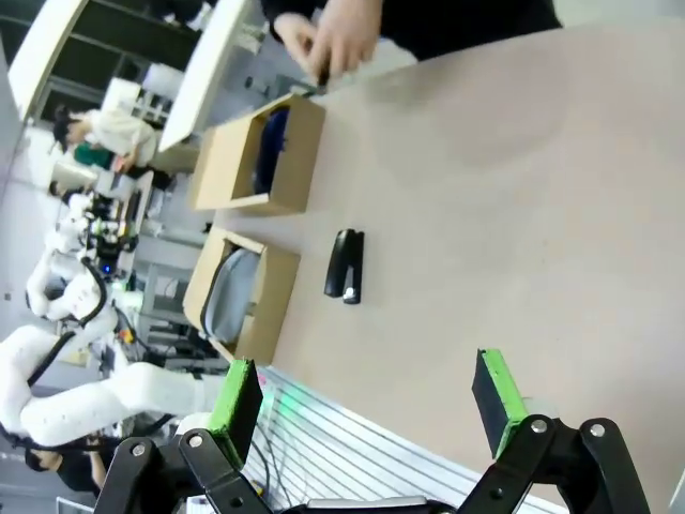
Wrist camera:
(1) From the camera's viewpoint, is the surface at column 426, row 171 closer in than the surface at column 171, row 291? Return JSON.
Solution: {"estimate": true}
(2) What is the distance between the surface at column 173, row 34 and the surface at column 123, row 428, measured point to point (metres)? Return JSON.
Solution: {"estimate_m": 5.23}
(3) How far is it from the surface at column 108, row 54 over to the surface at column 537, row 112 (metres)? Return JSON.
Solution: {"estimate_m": 5.89}
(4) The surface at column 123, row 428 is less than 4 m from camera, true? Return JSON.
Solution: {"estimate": true}
